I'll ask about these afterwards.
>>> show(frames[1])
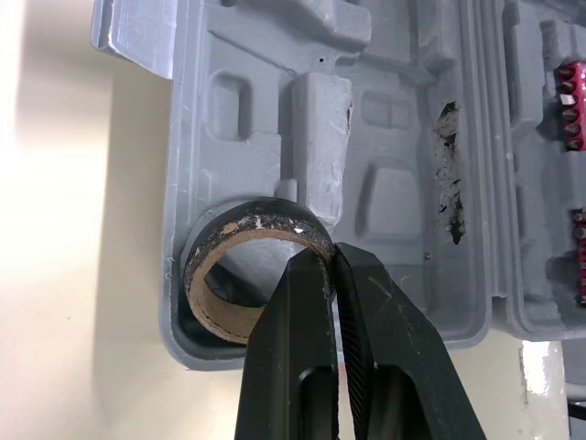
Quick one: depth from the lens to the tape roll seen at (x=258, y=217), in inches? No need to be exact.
4 in

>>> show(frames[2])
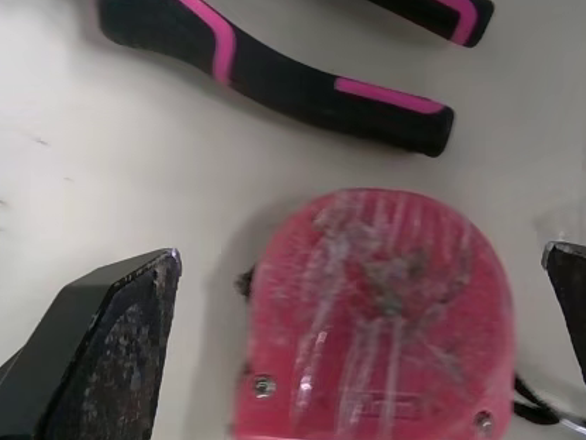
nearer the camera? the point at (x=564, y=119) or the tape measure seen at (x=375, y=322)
the tape measure seen at (x=375, y=322)

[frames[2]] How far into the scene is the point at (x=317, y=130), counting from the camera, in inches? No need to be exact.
5 in

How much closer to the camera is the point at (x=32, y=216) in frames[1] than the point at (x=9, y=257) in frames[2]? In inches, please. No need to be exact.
1 in

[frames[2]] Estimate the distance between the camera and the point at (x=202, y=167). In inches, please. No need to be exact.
5 in

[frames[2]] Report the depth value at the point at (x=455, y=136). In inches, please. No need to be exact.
5 in

